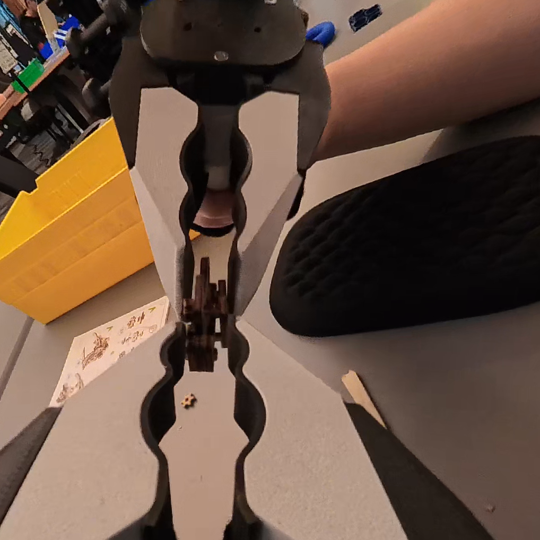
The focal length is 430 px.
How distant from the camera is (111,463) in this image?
71mm

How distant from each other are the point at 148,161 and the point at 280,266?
0.556 feet

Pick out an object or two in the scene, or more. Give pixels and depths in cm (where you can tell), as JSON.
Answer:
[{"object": "grey table", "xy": [526, 431], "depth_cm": 19.2}, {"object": "instruction sheet", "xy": [109, 354]}]

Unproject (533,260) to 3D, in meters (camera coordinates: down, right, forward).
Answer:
(0.000, 0.124, 0.233)

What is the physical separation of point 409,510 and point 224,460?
0.203m

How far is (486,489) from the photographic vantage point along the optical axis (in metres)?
0.180

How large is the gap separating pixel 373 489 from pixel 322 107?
0.164 m

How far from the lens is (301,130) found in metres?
0.193

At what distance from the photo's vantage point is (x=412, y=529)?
0.065m

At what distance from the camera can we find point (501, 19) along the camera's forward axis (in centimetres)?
32.8

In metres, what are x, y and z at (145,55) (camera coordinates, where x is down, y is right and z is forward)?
(-0.090, -0.057, 0.204)

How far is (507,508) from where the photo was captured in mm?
172

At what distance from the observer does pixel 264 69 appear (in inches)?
8.10

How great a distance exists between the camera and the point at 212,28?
0.211 metres
